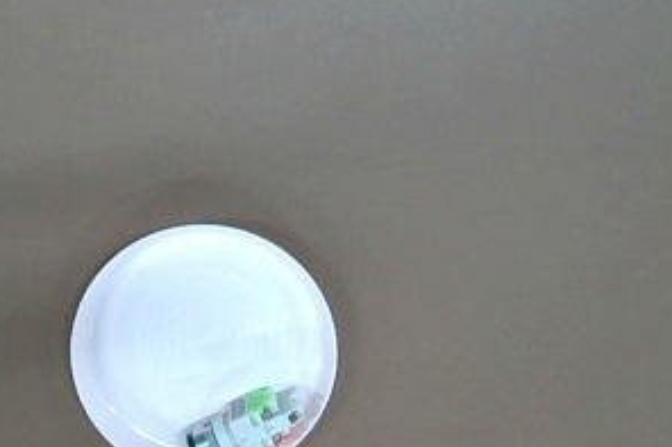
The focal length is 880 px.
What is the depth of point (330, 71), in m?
0.601
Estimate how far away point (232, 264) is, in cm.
61.3
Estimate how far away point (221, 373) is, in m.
0.622
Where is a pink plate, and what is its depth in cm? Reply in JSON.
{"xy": [157, 339], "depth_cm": 61.9}
